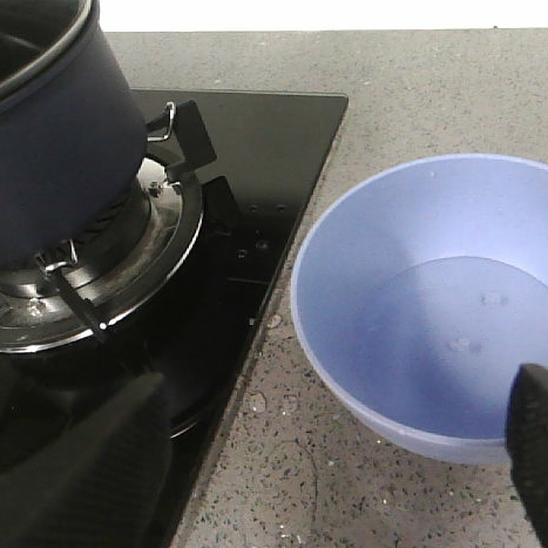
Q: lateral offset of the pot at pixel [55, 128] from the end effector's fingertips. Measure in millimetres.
Left by 130 millimetres.

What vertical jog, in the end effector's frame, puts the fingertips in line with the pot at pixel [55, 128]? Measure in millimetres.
Up by 32 millimetres.

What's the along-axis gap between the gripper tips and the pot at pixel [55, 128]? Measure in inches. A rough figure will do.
7 inches.

